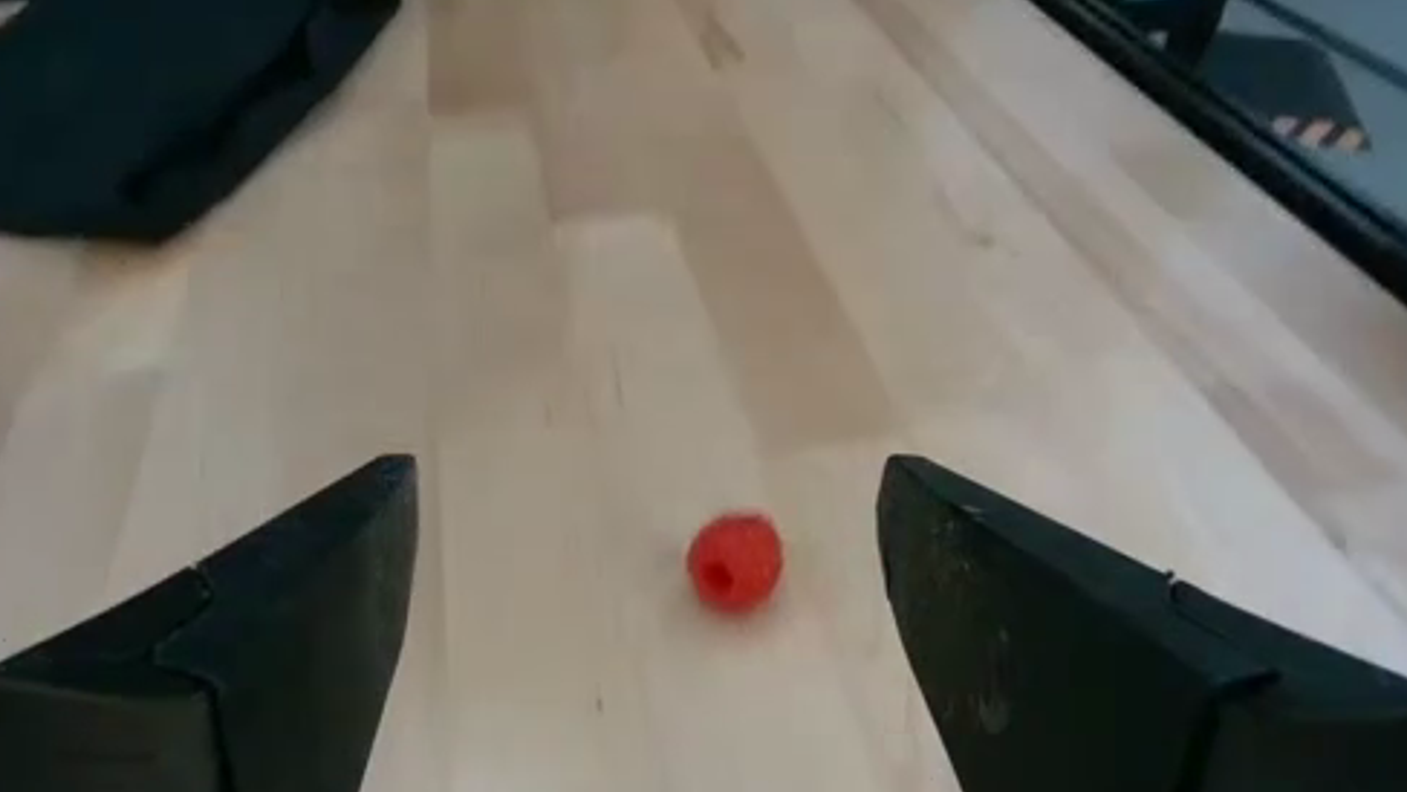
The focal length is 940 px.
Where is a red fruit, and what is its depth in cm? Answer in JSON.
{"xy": [735, 565], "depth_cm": 23.1}
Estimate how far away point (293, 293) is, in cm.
34.7
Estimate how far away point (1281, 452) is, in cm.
26.9
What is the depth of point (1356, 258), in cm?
33.6
